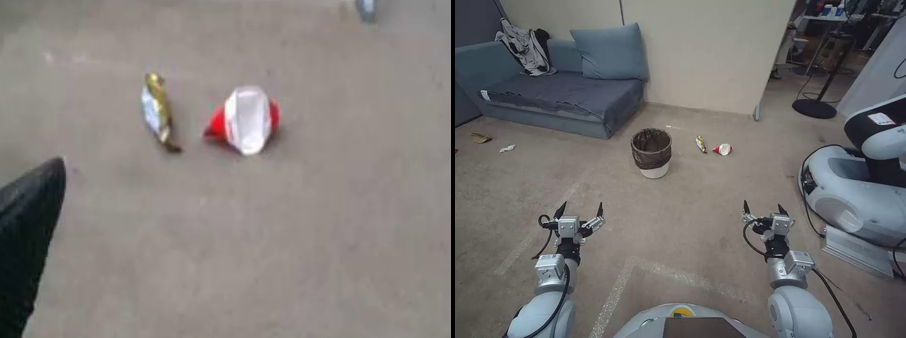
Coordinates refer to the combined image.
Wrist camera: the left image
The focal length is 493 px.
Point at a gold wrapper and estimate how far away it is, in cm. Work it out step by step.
Pixel: (157, 110)
Opposite edges: (148, 73), (165, 148)
Size in the image = sqrt((165 - 148)^2 + (148 - 73)^2) = 77 px
Real size: about 15.8 cm
Distance = focal length * real size / size in the image = 493 * 15.8 / 77 = 101.2 cm
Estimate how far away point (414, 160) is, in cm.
92.6
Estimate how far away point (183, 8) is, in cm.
147.1
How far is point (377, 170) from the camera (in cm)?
90.1
